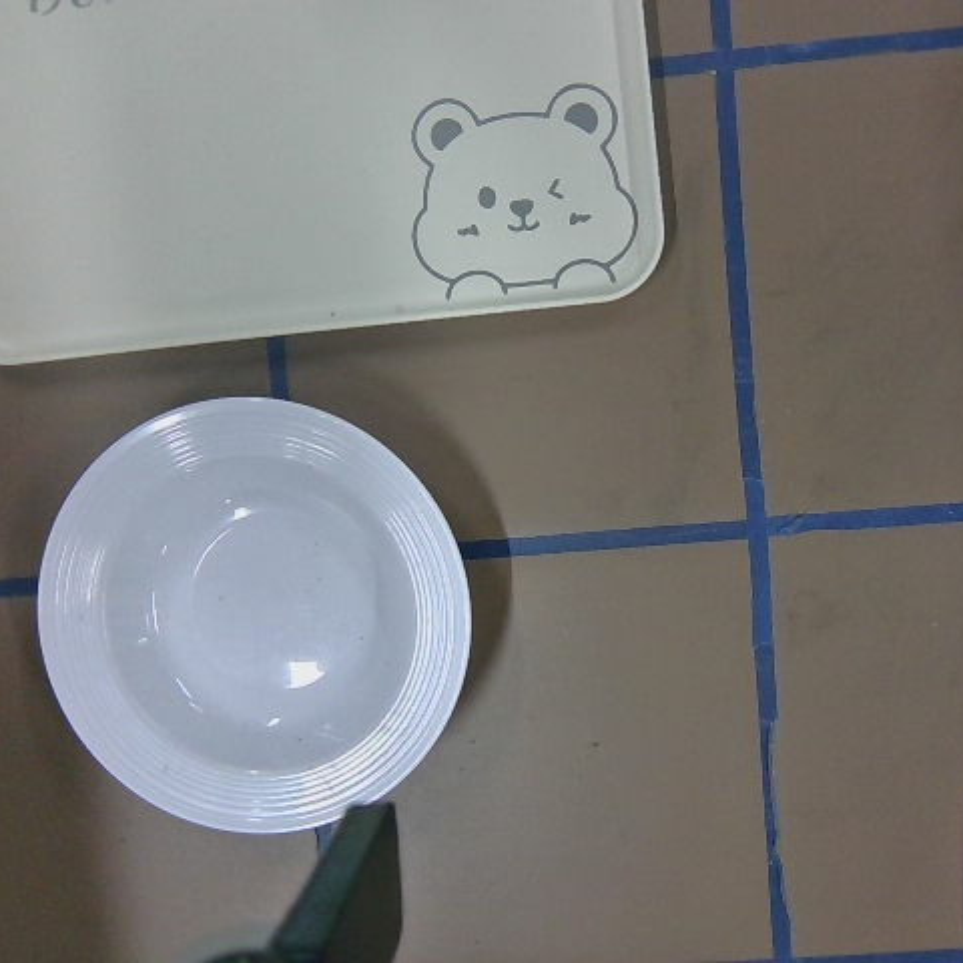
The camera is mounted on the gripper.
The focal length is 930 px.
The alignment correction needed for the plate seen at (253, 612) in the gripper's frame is 20.2 centimetres left and 5.0 centimetres down.
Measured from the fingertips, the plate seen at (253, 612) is 39.4 centimetres away.
